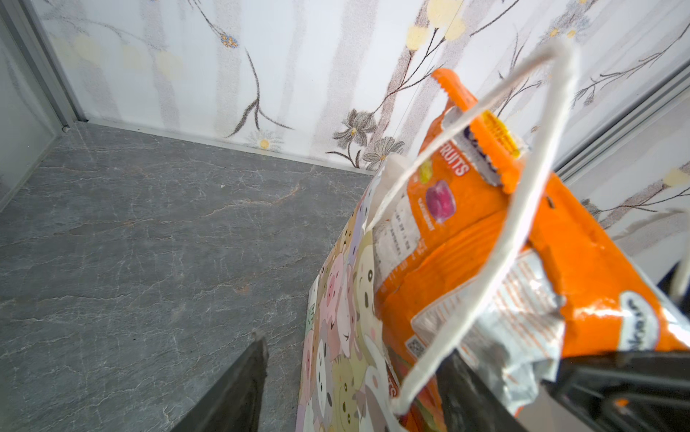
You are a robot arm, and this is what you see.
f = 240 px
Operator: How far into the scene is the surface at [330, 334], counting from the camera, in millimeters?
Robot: 186 millimeters.
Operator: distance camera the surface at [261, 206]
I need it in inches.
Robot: 17.3 inches.
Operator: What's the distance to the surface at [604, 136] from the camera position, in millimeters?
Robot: 656 millimeters.
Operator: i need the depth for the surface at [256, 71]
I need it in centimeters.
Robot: 43.2 centimeters.
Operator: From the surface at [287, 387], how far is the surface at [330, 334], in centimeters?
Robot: 17.2 centimeters.
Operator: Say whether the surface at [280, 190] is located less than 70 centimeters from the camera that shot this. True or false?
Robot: True.
